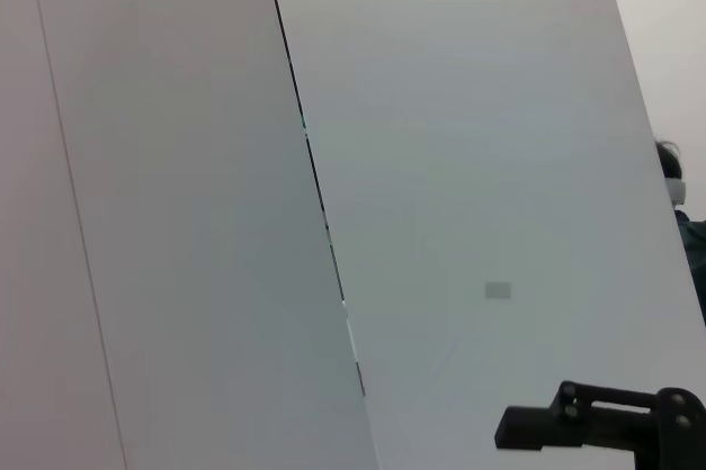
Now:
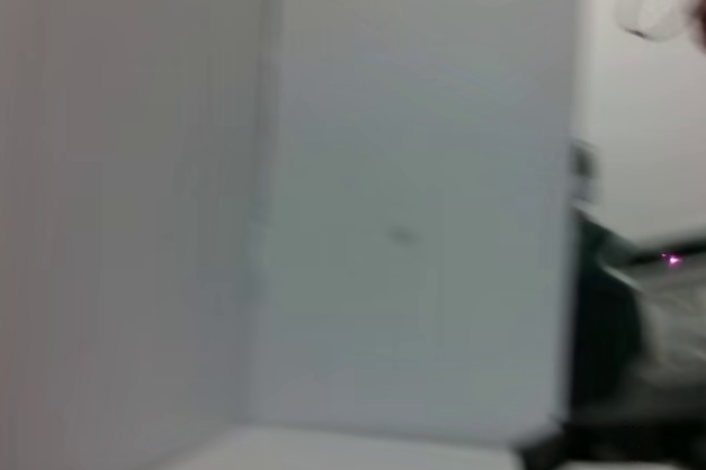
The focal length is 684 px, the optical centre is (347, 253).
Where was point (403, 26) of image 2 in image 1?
[451, 82]
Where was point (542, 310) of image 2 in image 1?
[684, 340]
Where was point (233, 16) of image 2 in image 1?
[281, 120]
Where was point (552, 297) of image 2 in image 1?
[691, 322]
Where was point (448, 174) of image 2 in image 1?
[538, 218]
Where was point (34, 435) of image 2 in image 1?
out of view
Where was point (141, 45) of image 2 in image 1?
[201, 175]
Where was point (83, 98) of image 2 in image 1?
[158, 243]
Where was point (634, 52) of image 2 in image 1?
[686, 37]
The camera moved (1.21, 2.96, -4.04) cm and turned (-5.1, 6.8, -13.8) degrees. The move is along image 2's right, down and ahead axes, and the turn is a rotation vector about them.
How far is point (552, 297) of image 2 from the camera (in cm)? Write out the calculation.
Same point in image 1: (691, 322)
Lens distortion: small
Corrected for the turn = (691, 322) rotated by (5.1, -6.8, 13.8) degrees = (575, 325)
Parallax in y = 325 - 297 = 28 px
Pixels from centre = 325 - 253 = 72 px
Depth = (focal length × move down - pixels from centre × move ahead) / parallax = (684 × 2.96 - 72 × (-4.04)) / 28 = (2024.64 - (-290.88)) / 28 = 2315.52 / 28 = 82.7 cm
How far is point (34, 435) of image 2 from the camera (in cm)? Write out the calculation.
Same point in image 1: out of view, so can't triangulate
Depth ≈ 58.3 cm
